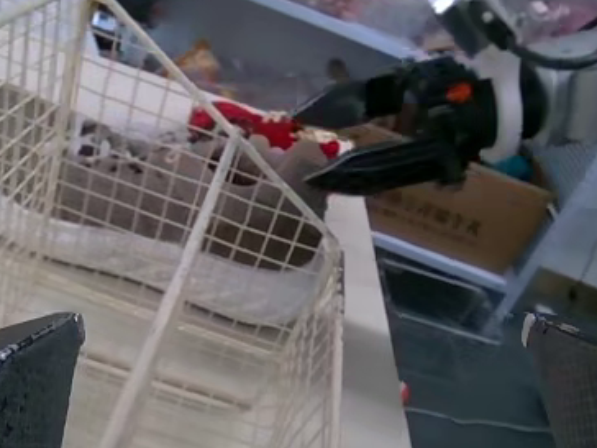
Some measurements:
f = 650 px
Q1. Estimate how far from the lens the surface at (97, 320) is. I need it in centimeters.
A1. 36

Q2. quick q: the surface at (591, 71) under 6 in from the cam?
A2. No

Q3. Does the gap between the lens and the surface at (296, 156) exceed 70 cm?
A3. No

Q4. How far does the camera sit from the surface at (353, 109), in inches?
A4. 16

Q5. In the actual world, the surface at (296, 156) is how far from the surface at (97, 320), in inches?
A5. 6

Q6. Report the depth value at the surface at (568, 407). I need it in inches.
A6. 3

